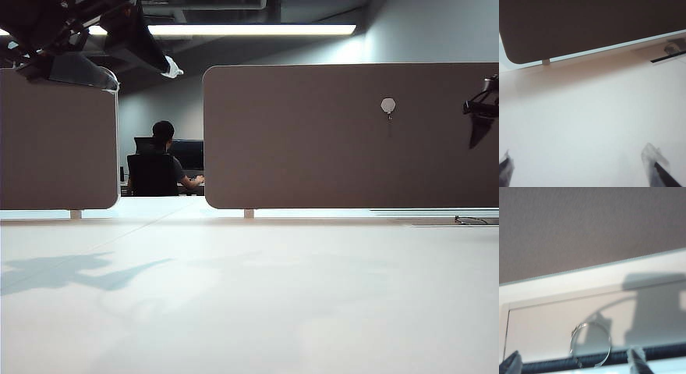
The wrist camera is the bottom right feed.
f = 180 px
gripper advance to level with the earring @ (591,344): 4.1 in
